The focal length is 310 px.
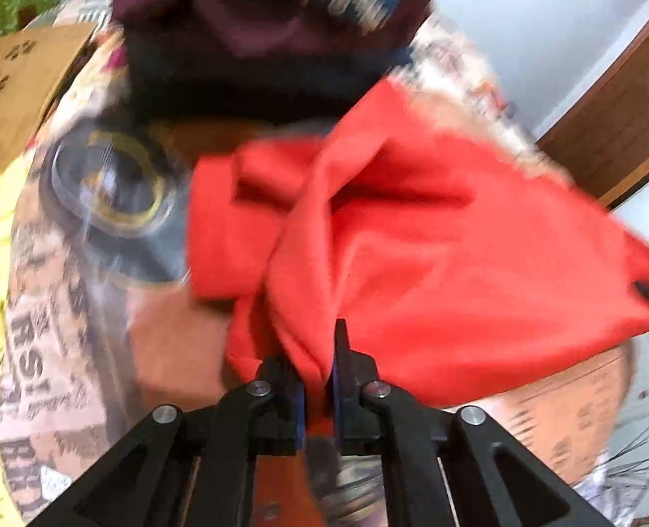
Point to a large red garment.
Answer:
(418, 250)

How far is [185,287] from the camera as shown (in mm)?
178

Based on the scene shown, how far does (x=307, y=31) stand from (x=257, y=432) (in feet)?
0.66

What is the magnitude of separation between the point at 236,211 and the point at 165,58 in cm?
13.1

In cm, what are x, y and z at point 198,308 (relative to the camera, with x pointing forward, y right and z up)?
(17.9, -7.9, -2.9)

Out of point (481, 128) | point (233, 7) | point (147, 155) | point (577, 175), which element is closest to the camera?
point (233, 7)

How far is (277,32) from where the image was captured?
0.452ft

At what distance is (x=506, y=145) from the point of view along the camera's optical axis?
1.650ft

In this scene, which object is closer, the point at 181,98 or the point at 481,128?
the point at 181,98

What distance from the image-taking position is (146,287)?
0.16 m

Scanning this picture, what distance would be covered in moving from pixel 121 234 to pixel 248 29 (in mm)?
146

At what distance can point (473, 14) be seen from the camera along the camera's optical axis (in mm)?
1030

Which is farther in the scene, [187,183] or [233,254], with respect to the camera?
[187,183]

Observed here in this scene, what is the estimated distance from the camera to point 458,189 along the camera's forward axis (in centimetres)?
19.5

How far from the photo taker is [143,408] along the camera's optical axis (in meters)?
0.14

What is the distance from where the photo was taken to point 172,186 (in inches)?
7.52

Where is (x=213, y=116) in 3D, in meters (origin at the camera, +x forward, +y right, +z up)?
(0.232, -0.097, 0.128)

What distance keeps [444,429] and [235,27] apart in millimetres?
199
